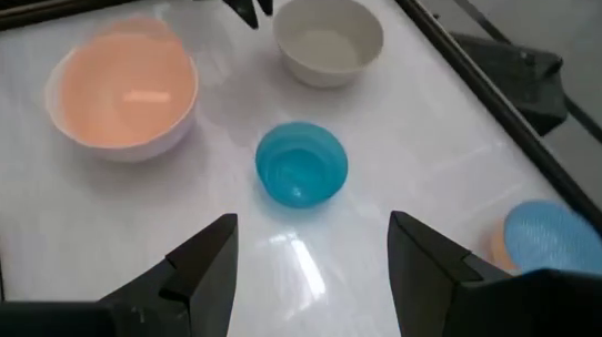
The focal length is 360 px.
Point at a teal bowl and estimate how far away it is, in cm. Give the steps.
Position in the image: (300, 165)
Opposite edges: (256, 165), (348, 165)
Apparent size = 348 − 256 = 92 px
Real size ≈ 12.3 cm
Distance from the camera = focal length × real size / apparent size = 360 × 12.3 / 92 = 48.1 cm
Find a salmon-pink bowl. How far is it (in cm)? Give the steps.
Position in the image: (123, 83)
Opposite edges: (67, 136), (188, 53)
Apparent size = √((188 − 67)² + (136 − 53)²) = 147 px
Real size ≈ 18.6 cm
Distance from the camera = focal length × real size / apparent size = 360 × 18.6 / 147 = 45.6 cm
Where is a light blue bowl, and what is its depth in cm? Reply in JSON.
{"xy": [550, 237], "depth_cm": 43.3}
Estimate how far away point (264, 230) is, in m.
0.476
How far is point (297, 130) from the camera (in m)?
0.502
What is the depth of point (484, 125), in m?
0.576
